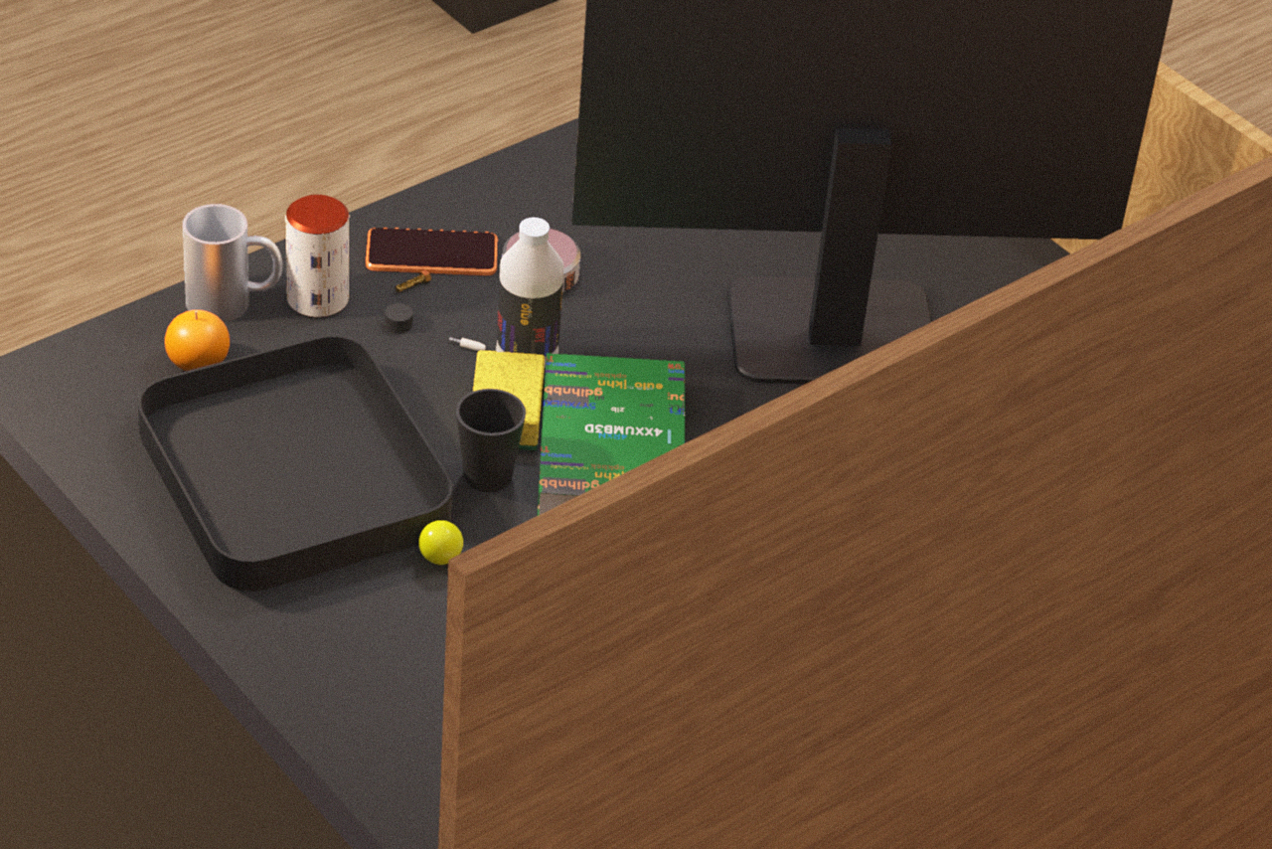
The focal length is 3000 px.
By my estimate, the phone near (431,252) is 3.30 metres from the camera.
The depth of the spot at (1268,455) is 2.83 metres.
From the lens, the ball near (440,542) is about 2.92 metres away.
